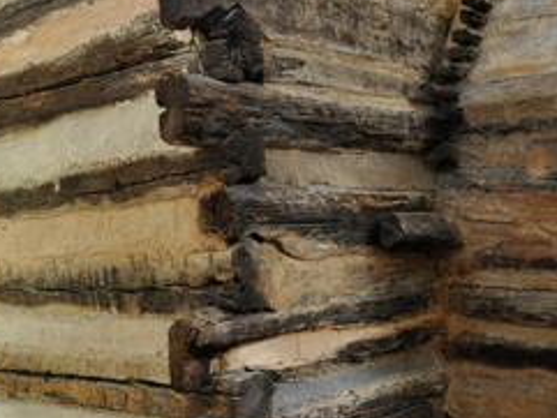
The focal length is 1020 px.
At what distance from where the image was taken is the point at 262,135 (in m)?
3.66

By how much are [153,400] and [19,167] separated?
1.34m

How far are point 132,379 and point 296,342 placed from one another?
0.67 m

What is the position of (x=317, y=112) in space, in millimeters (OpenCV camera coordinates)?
(151, -368, 3864)

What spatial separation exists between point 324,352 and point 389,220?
59 cm

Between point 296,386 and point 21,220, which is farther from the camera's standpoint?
point 21,220

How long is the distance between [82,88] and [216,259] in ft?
3.43

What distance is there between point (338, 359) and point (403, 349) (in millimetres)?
384

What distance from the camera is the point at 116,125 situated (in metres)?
3.99

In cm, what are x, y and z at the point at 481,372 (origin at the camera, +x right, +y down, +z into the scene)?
(84, 68, 418)

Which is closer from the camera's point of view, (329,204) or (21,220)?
(329,204)

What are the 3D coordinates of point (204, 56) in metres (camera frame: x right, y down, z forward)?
(-0.26, -0.53, 3.59)

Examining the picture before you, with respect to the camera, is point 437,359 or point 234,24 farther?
point 437,359

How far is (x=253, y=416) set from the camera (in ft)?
11.5

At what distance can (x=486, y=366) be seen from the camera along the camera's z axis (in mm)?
4165

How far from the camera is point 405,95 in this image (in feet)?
14.0

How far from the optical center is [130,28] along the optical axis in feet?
12.7

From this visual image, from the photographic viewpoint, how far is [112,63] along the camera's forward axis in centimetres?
397

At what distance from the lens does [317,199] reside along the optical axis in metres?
3.81

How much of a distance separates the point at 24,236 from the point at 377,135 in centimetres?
163

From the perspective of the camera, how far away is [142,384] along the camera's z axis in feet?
12.8
